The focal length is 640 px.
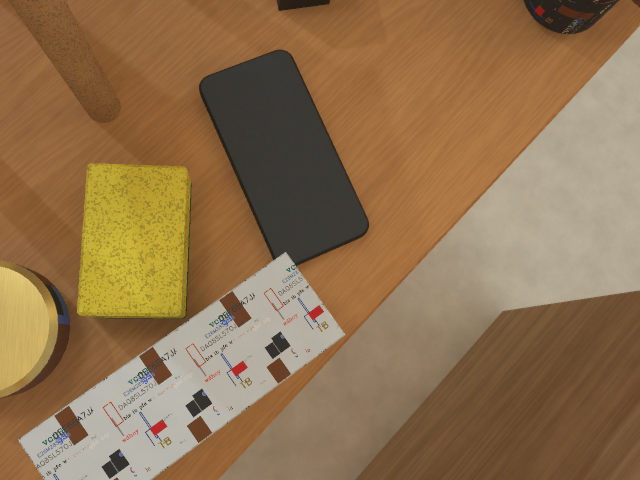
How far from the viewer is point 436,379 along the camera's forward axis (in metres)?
1.291

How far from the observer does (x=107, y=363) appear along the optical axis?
42.0cm

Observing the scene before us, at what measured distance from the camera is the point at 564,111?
4.658 ft

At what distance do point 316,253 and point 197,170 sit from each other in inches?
4.03

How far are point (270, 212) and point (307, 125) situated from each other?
0.225 ft

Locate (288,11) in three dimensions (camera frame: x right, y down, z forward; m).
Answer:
(-0.023, -0.170, 0.476)

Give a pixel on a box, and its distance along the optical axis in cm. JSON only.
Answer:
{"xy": [188, 382], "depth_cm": 34.2}

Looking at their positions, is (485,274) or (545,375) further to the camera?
(485,274)

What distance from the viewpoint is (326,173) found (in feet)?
1.473

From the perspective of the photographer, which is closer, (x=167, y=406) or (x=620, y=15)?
(x=167, y=406)

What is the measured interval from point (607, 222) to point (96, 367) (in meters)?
1.243

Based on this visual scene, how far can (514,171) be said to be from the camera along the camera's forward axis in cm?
138.3

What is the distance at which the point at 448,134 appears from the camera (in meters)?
0.472

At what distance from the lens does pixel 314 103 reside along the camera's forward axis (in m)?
0.459

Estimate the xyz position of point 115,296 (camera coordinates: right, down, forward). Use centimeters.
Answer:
(-12.6, 3.5, 39.3)

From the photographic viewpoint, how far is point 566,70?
49.1cm

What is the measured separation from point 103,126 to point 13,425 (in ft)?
0.678
